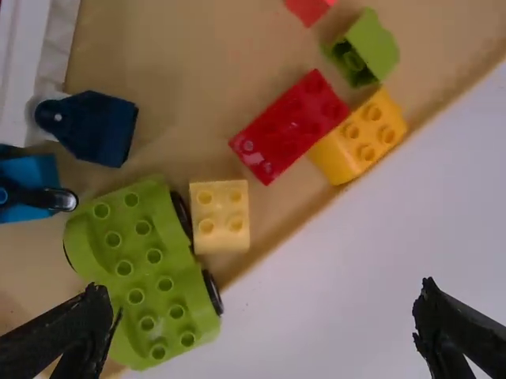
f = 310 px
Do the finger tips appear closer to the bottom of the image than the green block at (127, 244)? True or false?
True
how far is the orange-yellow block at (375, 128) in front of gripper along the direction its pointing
11.0 cm
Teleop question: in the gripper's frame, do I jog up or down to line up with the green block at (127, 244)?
Down
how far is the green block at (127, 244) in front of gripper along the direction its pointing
6.4 cm
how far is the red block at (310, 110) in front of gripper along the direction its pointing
10.5 cm
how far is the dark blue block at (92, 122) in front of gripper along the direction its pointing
7.1 cm
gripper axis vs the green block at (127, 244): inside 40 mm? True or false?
False
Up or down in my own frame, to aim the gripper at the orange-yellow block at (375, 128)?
Up
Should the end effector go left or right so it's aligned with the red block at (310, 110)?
Right
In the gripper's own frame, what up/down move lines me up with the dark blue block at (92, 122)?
3.9 cm up
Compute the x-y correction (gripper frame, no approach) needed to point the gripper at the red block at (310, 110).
2.8 cm right, 3.8 cm up
